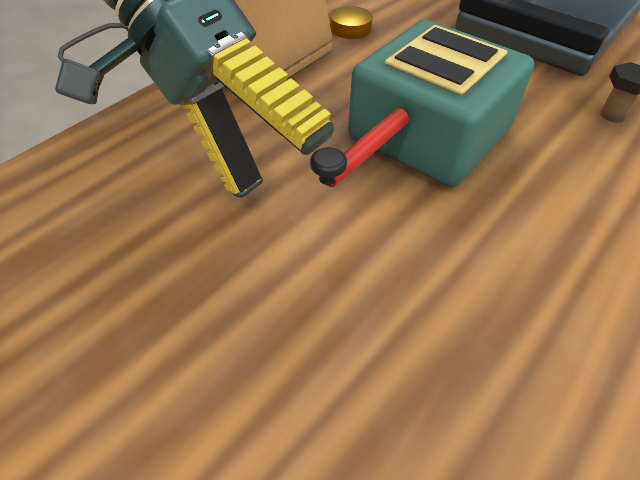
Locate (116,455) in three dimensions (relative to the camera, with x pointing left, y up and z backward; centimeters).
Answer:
(12.8, -13.5, -30.8)

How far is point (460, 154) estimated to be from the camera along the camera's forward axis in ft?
1.411

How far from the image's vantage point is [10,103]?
186.0cm

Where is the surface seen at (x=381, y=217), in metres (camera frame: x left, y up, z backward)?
(-0.055, 0.020, -0.442)

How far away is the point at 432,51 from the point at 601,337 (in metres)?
0.283

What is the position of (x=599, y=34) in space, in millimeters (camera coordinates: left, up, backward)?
(-315, 232, -554)

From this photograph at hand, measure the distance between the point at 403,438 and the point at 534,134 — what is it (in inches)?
14.22

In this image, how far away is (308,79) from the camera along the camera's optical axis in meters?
0.585

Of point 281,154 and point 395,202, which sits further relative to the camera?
point 281,154

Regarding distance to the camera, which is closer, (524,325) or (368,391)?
(368,391)

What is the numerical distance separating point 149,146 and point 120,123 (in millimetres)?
54

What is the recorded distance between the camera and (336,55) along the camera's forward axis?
2.038 feet

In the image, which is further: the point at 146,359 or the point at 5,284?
the point at 5,284

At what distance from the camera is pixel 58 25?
7.390 feet

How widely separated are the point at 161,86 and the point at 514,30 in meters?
0.455

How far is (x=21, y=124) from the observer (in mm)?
1778

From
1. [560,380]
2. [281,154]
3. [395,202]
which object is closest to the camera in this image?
[560,380]

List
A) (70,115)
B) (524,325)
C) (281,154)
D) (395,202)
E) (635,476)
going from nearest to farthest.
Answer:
1. (635,476)
2. (524,325)
3. (395,202)
4. (281,154)
5. (70,115)

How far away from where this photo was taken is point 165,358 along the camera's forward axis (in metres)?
0.351

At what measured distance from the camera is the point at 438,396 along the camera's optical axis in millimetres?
335

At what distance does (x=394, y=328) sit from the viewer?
0.369m

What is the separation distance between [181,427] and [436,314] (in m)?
0.199

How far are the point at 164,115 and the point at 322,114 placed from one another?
27.2cm
